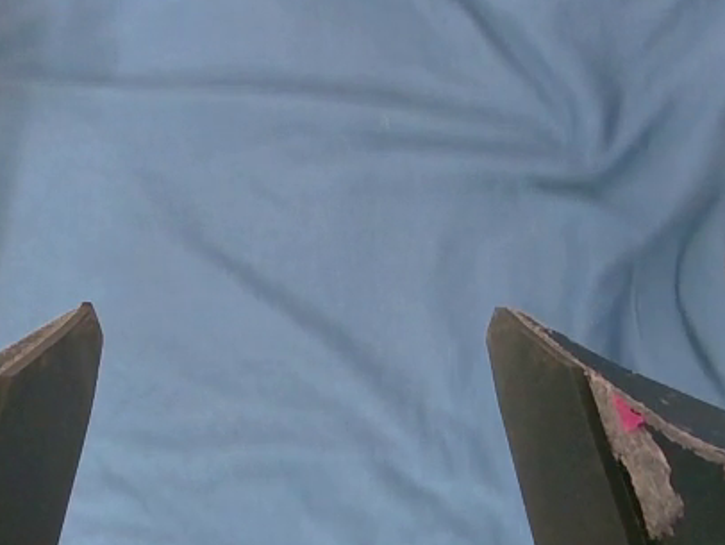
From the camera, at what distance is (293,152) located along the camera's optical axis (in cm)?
42.8

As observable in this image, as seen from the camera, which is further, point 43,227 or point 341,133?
point 43,227

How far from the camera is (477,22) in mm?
398

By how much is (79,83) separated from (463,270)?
0.319 m

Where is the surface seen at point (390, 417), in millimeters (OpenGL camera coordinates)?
(14, -78, -389)

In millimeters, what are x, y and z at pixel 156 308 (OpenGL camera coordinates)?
(-135, -23, -448)

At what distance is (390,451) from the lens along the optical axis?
0.386 m

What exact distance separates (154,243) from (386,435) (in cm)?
19.7

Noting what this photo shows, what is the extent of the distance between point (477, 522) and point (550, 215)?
162 mm

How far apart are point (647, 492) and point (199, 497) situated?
1.227 feet

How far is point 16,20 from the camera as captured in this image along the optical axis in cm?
52.6

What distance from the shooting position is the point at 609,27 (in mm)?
373

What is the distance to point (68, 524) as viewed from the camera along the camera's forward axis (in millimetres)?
449

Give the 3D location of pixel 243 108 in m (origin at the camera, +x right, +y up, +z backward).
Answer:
(-0.078, 0.107, -0.445)

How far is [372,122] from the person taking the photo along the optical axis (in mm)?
413

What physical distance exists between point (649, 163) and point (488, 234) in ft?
0.285

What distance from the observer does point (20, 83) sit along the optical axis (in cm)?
51.6

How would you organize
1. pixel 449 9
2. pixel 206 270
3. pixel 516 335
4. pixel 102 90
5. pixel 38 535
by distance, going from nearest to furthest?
pixel 38 535
pixel 516 335
pixel 449 9
pixel 206 270
pixel 102 90

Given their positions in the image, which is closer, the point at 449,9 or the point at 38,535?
the point at 38,535

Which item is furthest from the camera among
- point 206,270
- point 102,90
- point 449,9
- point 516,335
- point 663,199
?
point 102,90

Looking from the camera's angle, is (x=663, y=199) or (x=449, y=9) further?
(x=449, y=9)

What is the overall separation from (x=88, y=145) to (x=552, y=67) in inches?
12.56

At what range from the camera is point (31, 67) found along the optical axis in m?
0.515
